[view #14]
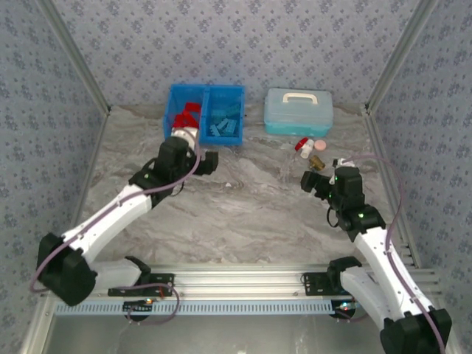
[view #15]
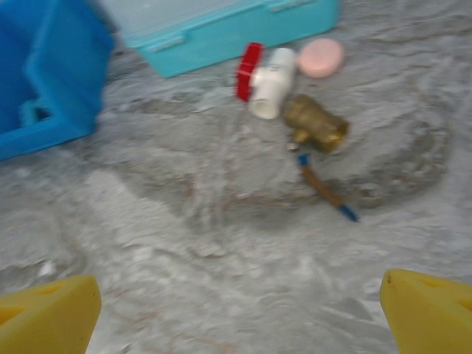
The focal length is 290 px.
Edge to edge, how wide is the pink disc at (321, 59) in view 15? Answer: Around 0.049 m across.
